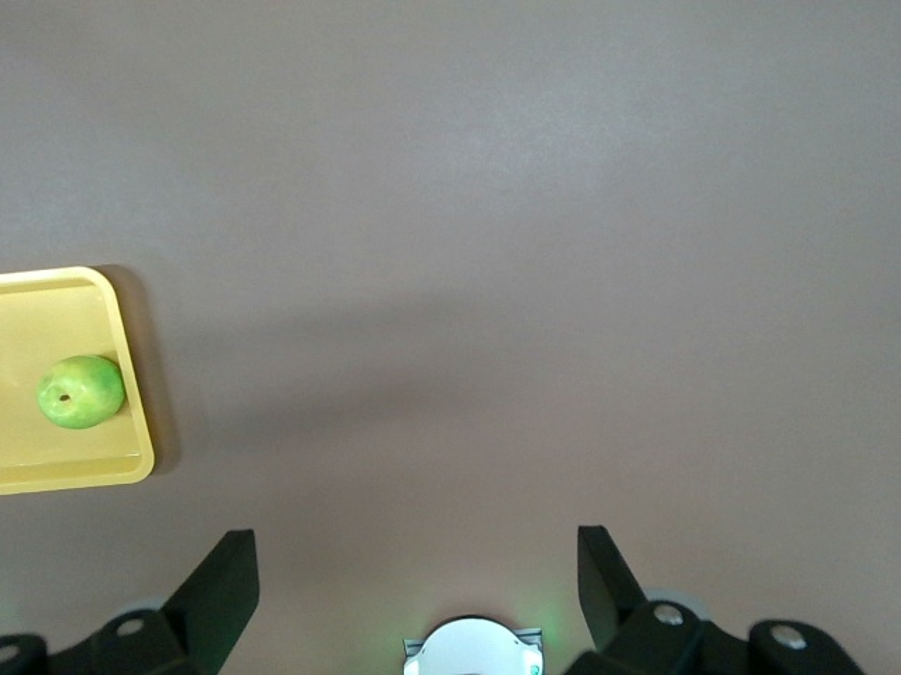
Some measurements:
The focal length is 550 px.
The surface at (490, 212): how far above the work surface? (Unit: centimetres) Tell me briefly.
Its height is 0.0 cm.
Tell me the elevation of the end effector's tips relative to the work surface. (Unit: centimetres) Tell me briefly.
The tips are 47.2 cm up.
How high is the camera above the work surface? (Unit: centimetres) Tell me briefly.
It's 61.7 cm up.
